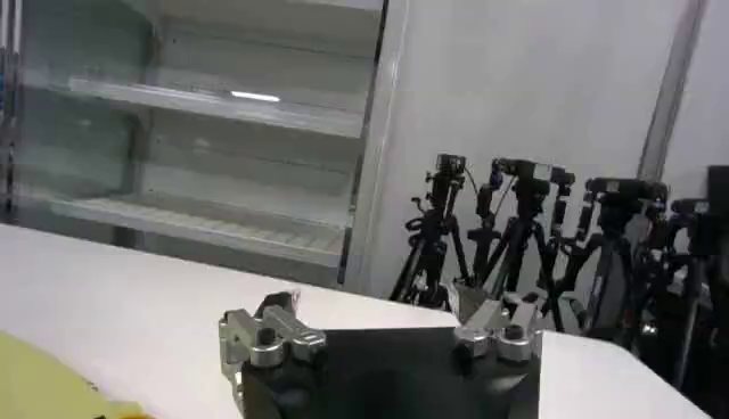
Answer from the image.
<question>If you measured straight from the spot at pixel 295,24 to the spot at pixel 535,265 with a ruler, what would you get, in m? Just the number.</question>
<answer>1.150</answer>
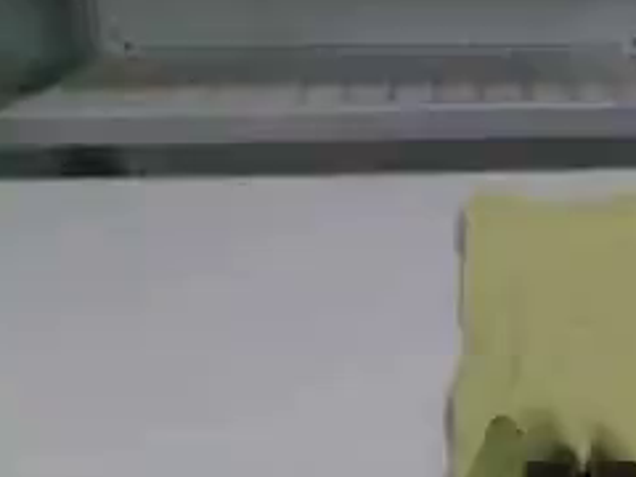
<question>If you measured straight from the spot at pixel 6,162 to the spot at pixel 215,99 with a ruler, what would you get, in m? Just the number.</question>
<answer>0.283</answer>
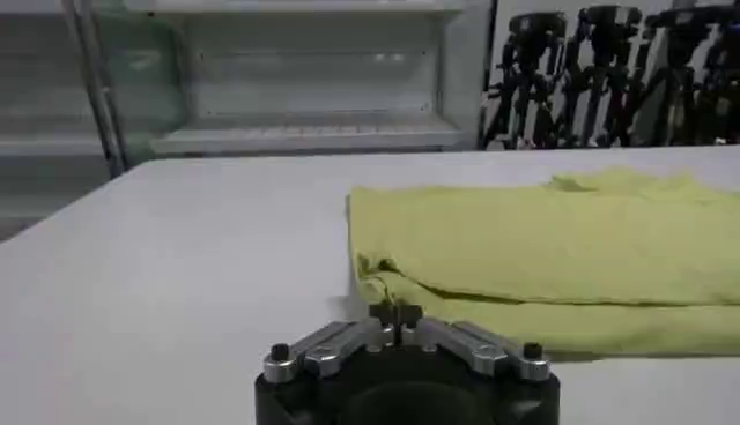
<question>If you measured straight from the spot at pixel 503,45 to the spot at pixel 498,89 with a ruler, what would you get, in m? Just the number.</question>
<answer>0.150</answer>
